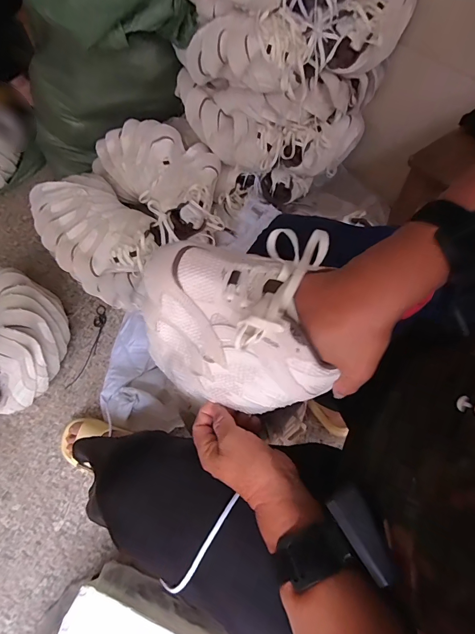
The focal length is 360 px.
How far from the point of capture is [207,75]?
2.479 feet

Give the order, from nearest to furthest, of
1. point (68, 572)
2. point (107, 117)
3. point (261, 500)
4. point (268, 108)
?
point (261, 500), point (68, 572), point (268, 108), point (107, 117)

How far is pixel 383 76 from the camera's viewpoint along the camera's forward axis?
0.847 m

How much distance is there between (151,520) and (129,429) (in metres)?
0.476

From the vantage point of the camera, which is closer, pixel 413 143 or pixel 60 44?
pixel 60 44

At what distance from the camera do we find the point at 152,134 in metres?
0.842

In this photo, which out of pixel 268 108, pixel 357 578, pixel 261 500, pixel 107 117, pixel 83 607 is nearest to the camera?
pixel 357 578

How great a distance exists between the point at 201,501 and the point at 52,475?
59.4 cm

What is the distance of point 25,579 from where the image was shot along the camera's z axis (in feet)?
2.293

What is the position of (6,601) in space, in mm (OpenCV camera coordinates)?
(-444, 546, 682)

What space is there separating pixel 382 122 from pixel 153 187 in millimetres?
644

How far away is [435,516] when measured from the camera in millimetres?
201

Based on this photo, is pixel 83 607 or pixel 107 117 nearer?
pixel 83 607

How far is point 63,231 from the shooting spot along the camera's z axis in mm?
778

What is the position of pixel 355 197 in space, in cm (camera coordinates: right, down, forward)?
(32.9, -33.1, 98.6)

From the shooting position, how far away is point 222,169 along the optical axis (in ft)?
2.949

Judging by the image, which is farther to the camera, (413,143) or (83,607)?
(413,143)

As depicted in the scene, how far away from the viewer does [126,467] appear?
0.374 meters

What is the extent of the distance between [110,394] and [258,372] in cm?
62.6

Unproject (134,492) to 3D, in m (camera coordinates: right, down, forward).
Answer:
(-0.106, 0.181, 0.365)

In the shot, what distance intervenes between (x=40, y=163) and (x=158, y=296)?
48.54 inches

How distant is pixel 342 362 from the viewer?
0.294 meters

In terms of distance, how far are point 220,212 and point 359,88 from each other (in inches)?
17.46
